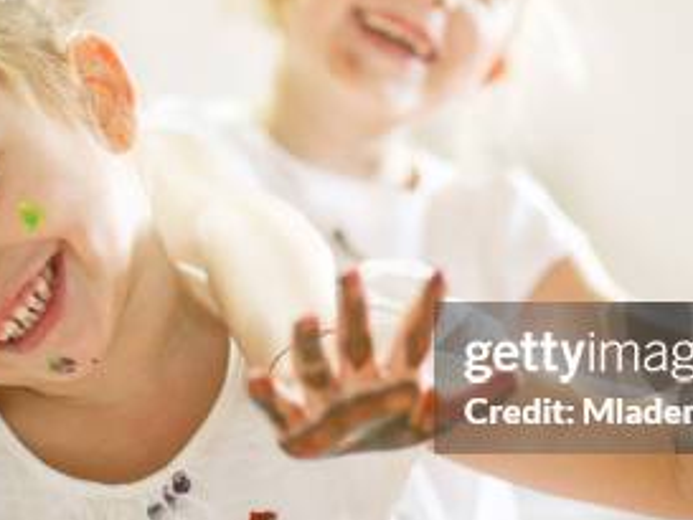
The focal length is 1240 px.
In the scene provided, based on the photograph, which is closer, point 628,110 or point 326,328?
point 326,328

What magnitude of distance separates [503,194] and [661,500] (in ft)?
0.68

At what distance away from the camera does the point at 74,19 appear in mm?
535

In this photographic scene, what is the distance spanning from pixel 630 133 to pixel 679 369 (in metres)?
1.36

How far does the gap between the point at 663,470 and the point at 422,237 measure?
0.20 m

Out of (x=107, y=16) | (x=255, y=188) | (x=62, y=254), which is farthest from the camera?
(x=107, y=16)

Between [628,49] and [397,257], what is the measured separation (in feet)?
3.98

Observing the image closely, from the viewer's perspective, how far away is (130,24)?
1.05m

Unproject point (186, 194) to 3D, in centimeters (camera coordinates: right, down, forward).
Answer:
(-8, -3, 59)

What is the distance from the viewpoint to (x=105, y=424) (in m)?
0.54

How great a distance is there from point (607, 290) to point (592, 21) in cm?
109

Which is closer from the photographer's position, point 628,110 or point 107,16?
point 107,16

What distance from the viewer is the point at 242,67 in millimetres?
996

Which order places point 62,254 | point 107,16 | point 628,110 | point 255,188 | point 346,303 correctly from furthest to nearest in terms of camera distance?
point 628,110 > point 107,16 > point 255,188 > point 62,254 > point 346,303

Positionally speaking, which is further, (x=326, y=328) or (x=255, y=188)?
(x=255, y=188)

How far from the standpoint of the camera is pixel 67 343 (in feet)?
1.59

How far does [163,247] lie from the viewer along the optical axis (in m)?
0.56

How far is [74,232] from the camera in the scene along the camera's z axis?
484mm

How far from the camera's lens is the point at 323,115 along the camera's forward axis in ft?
2.19

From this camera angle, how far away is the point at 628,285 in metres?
1.64

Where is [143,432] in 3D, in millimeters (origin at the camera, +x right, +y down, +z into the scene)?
(-88, 75, 540)

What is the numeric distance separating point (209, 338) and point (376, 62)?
0.54 ft

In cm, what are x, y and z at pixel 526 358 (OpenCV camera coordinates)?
(8, 4, 55)
